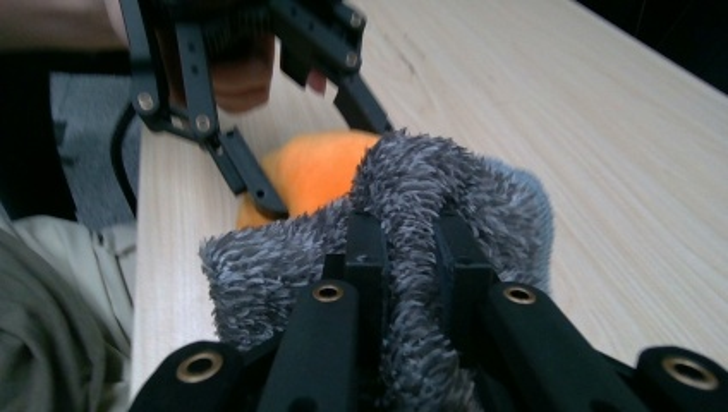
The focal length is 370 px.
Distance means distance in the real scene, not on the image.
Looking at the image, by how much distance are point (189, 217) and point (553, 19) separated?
21.43 inches

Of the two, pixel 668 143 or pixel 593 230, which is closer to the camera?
pixel 593 230

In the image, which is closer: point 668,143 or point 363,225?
point 363,225

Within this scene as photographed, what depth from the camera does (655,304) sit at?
0.24 m

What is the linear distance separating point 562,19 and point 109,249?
62.5 cm

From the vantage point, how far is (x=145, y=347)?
192mm

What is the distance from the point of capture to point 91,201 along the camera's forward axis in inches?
42.57

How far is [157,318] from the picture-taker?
20.3 cm

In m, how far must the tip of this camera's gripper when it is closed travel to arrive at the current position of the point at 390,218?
0.03

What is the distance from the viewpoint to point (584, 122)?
36.2 cm

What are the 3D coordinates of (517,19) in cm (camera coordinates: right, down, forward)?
(21.3, -25.7, 51.2)

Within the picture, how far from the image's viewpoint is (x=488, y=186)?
0.09m

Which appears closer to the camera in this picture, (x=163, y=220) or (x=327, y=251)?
(x=327, y=251)

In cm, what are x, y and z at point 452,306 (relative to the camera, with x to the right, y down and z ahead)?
(1.7, 2.0, 7.3)

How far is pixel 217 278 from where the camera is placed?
0.288ft

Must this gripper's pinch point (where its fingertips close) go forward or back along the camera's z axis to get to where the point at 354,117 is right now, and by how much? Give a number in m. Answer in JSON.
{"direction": "forward", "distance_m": 0.060}

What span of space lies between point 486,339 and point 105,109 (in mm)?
1643

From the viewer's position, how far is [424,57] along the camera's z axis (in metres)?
0.42

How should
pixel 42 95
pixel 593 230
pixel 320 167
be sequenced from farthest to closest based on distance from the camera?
1. pixel 42 95
2. pixel 593 230
3. pixel 320 167

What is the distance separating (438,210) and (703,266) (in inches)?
11.08

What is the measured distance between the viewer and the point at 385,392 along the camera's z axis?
0.249 ft

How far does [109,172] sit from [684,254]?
1362 millimetres

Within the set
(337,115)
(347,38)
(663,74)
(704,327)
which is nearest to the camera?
(347,38)

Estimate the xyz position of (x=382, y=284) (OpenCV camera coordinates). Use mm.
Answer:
(4, 15, 73)

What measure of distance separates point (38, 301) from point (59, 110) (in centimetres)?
141.0

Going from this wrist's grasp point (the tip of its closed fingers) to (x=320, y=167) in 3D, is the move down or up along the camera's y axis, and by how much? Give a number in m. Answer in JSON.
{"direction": "up", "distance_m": 0.021}

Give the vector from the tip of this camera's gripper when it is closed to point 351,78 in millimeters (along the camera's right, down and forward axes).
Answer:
(-14, -64, 55)
